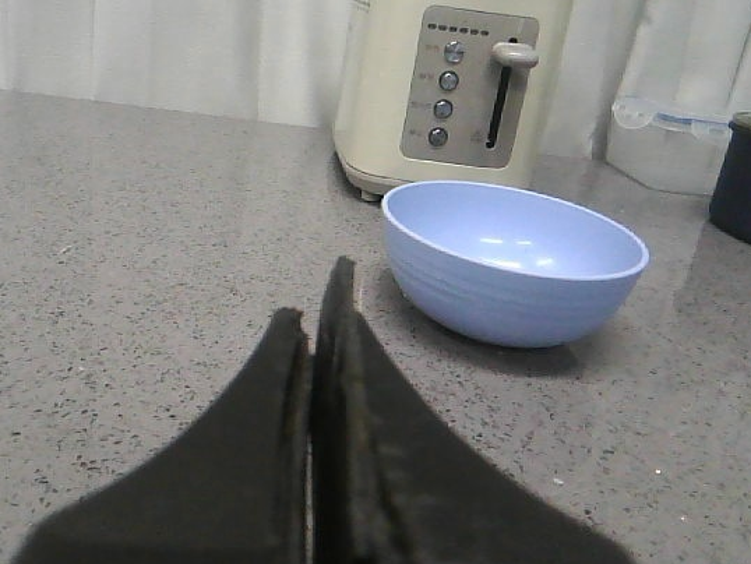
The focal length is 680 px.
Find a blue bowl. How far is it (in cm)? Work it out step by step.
Position in the image: (554, 284)
Opposite edges: (385, 239), (628, 293)
Size in pixels = sqrt((628 - 385)**2 + (293 - 239)**2) = 249 px
Actual size ~ 11.2 cm
Distance = focal length * actual size / size in pixels = 680 * 11.2 / 249 = 30.6 cm
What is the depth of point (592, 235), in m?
0.380
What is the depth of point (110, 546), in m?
0.051
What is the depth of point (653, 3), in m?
0.735
